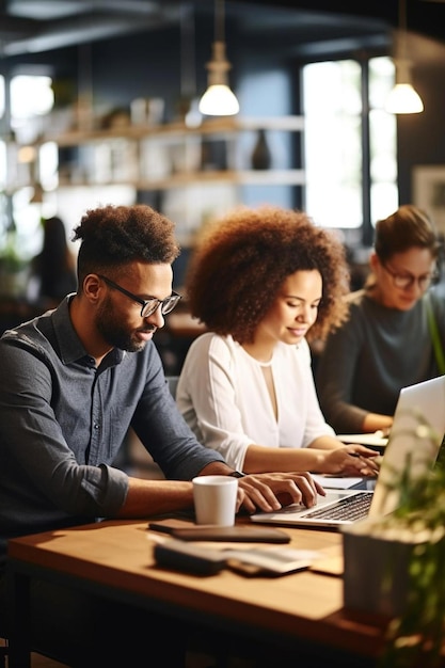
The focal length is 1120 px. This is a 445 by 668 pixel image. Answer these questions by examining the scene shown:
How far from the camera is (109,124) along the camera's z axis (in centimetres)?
1048

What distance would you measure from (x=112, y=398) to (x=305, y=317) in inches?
29.4

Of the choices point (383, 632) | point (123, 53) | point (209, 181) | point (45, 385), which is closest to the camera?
point (383, 632)

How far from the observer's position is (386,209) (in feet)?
31.8

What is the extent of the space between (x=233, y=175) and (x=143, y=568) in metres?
7.74

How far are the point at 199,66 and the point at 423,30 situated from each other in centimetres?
409

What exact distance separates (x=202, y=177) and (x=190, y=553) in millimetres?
7986

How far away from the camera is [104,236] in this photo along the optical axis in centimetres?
253

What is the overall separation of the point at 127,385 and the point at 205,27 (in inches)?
335

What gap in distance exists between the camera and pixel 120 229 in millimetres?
2525

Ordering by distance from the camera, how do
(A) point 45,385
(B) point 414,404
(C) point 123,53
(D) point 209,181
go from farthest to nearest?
(C) point 123,53 → (D) point 209,181 → (A) point 45,385 → (B) point 414,404

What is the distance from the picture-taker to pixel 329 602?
1658 mm

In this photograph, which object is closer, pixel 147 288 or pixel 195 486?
pixel 195 486

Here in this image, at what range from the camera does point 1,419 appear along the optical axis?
231 centimetres

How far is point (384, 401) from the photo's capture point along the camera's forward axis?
4141 mm

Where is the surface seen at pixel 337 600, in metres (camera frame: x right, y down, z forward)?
(0.17, 0.40, 1.67)

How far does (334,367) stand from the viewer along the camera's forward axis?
4004 mm

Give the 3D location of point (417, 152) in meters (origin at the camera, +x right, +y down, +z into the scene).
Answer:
(1.28, -1.19, 7.32)

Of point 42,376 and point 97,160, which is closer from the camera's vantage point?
point 42,376

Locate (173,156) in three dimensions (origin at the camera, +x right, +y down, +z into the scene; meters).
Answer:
(-0.44, -1.60, 10.03)

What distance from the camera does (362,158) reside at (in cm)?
981

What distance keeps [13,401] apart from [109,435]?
352 millimetres

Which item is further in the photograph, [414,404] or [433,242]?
[433,242]
